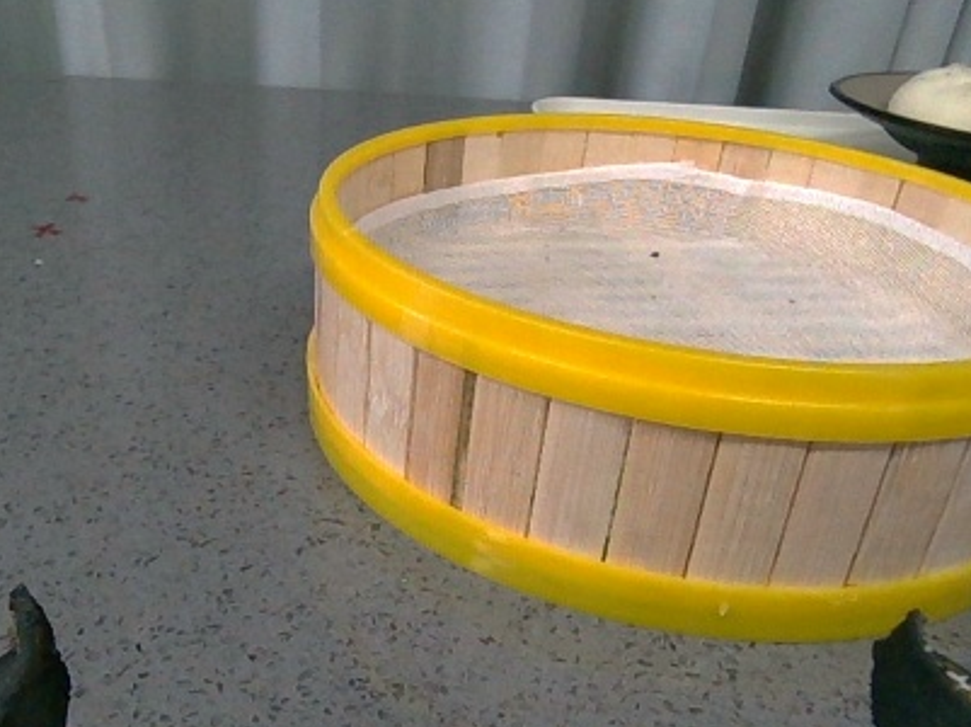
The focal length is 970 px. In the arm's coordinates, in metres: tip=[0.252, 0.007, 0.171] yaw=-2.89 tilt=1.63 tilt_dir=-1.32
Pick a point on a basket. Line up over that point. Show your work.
Basket: pixel (715, 379)
Going straight down, the gripper lands: below the picture
Error right in the picture ≈ 0.057 m
Error up in the picture ≈ 0.092 m
Picture right, in the arm's axes = (cos(yaw), sin(yaw)) = (cos(-2.89), sin(-2.89)) = (-0.969, -0.249)
Picture up, in the arm's axes = (-sin(yaw), cos(yaw)) = (0.249, -0.969)
Move = error right × picture right + error up × picture up = 0.057 × (-0.969, -0.249) + 0.092 × (0.249, -0.969) = (-0.032, -0.103) m
New position = tip + move = (0.252, 0.007) + (-0.032, -0.103) = (0.220, -0.096) m
Distance to move = √((-0.032)² + (-0.103)²) = 0.108 m
Already lined up (within 0.02 m)? 0.108 ≥ 0.02, so no
